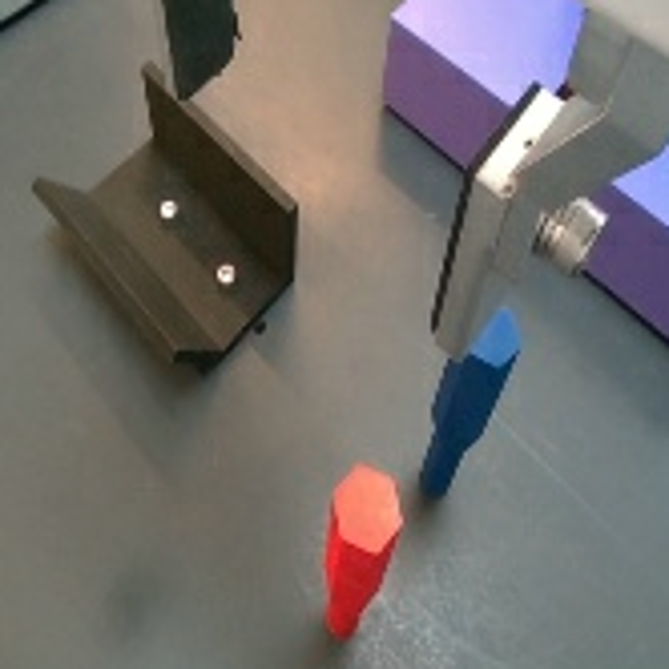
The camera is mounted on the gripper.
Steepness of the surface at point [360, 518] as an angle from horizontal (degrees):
1
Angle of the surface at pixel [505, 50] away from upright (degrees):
90
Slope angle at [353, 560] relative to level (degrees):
89
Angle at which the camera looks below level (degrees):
58
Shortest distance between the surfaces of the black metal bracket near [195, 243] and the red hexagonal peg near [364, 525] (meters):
0.10
